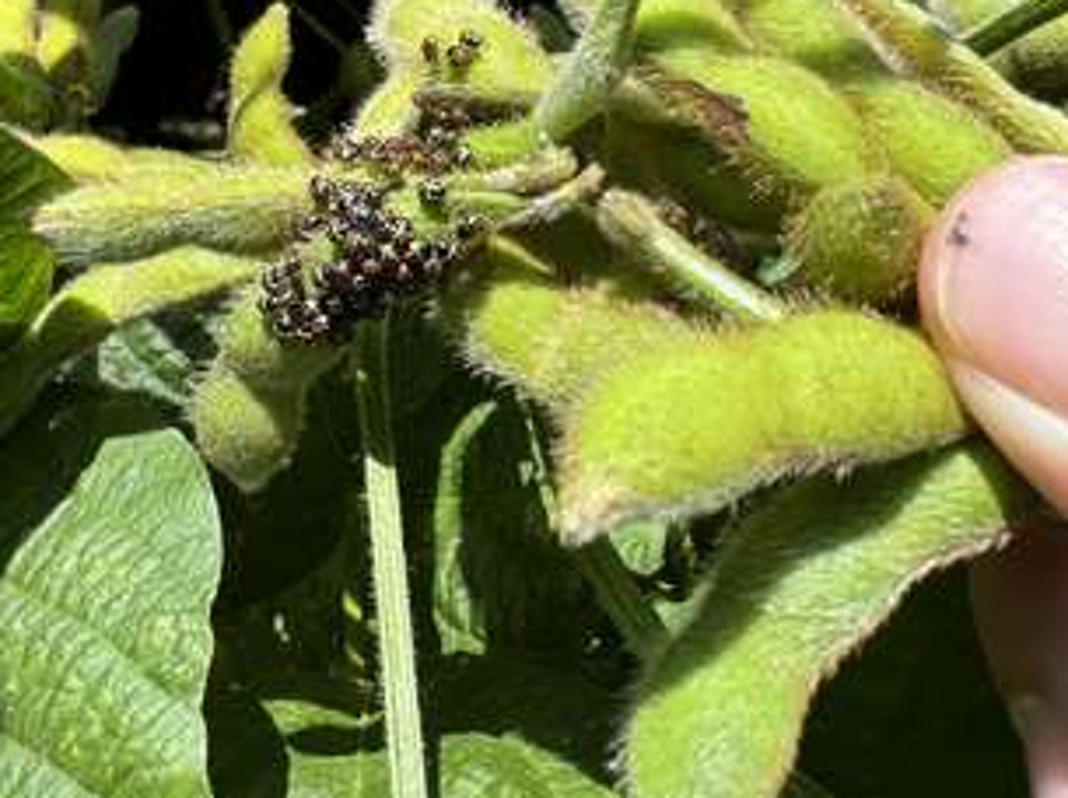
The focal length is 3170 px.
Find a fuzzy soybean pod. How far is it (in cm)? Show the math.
Position in the image: (747, 414)
Opposite edges: (562, 467), (940, 365)
Size in the image = √((940 − 562)² + (467 − 365)²) = 392 px
Actual size ≈ 2.2 cm
Distance = focal length × actual size / size in the image = 3170 × 2.2 / 392 = 17.8 cm
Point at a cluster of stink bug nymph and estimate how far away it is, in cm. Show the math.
Position in the image: (372, 229)
Opposite edges: (292, 341), (477, 40)
Size in the image = √((477 − 292)² + (341 − 40)²) = 353 px
Actual size ≈ 2.2 cm
Distance = focal length × actual size / size in the image = 3170 × 2.2 / 353 = 19.8 cm
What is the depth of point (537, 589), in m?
0.241
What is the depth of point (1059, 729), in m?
0.206
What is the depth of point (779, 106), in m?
0.191
